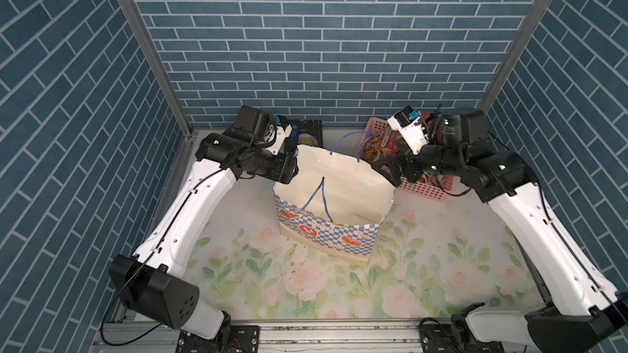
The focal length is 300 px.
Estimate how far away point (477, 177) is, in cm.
47.2
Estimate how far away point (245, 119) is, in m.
0.580
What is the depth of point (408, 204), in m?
1.021
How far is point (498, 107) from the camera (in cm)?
111.0
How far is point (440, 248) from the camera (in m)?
0.918
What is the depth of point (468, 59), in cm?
103.4
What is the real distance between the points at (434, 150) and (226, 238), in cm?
67.5
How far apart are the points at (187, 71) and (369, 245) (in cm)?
85.1
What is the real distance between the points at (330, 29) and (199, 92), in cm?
55.1
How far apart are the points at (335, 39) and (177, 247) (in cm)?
78.9
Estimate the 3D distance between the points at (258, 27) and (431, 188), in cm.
75.9
